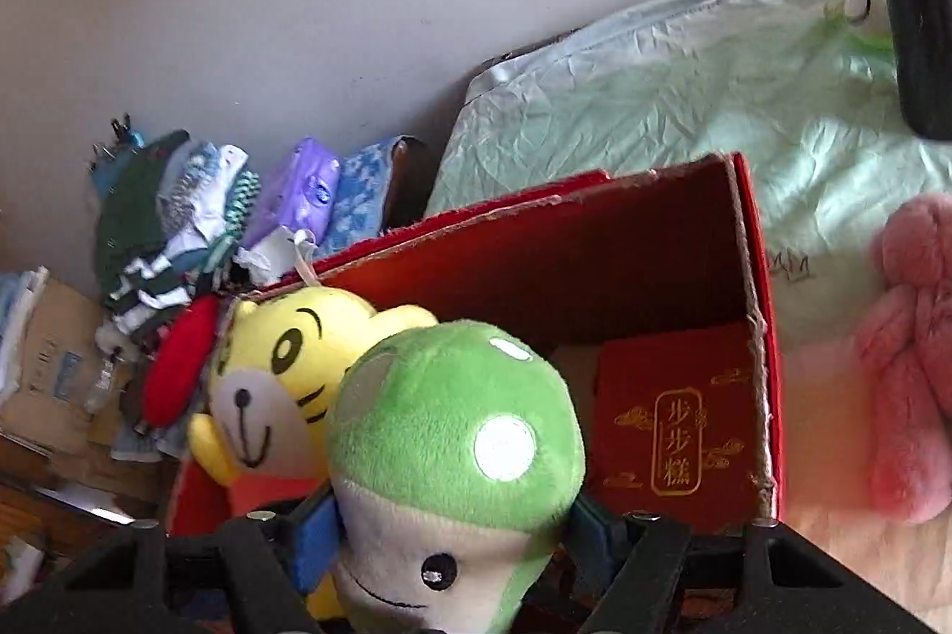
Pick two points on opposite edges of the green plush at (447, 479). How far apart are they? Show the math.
Real span ≈ 5.5 cm
Endpoints: (333, 486), (583, 471)
Span in pixels = √((583 − 333)² + (486 − 471)²) = 250 px
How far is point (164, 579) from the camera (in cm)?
6.7
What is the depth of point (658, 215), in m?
0.190
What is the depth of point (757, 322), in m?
0.127
